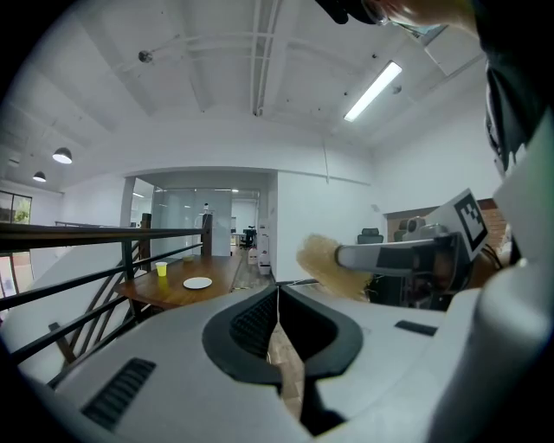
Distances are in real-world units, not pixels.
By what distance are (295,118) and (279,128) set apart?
16.81 inches

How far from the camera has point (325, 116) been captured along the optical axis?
7.245ft

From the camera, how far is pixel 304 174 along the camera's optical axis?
244.0 centimetres

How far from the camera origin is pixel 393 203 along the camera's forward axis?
2.253m

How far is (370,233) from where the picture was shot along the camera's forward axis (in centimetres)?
237.2

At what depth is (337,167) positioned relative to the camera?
254.2cm

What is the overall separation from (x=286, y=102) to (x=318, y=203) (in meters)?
2.125

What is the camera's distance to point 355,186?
8.646 ft

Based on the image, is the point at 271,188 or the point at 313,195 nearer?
the point at 313,195

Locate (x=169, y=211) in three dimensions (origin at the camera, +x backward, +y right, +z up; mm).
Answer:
(-3753, -3640, 339)

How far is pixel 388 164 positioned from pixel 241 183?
399.9 centimetres

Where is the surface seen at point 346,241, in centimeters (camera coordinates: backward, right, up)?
(-251.6, 148.5, -42.8)

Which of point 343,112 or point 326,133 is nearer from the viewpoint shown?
point 343,112

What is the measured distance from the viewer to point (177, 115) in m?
2.019

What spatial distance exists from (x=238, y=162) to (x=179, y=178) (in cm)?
274.6

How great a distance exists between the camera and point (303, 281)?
7.622ft

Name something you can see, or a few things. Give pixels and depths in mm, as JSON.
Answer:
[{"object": "plate", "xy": [198, 283], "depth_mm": 615}]
